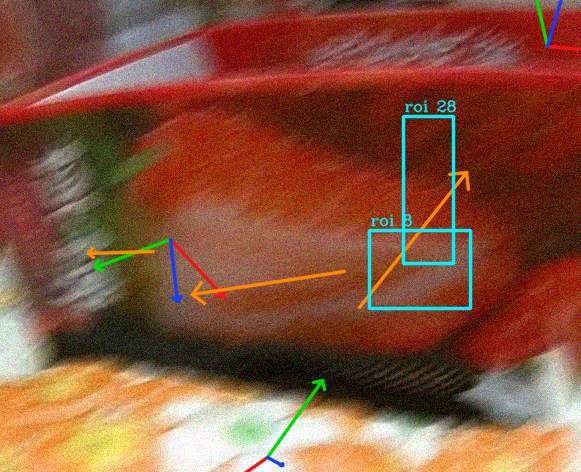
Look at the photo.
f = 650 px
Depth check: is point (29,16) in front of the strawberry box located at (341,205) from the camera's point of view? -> No.
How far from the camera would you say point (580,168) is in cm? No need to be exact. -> 19 cm.
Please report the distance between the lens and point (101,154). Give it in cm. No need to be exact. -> 26 cm.
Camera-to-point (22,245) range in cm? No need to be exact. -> 31 cm.
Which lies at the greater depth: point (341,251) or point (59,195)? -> Point (59,195).
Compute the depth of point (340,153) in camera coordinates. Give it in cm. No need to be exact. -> 22 cm.
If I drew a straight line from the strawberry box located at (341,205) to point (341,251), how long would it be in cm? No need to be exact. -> 2 cm.
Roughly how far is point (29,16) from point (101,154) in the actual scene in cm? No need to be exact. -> 58 cm.
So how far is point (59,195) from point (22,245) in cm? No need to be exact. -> 5 cm.
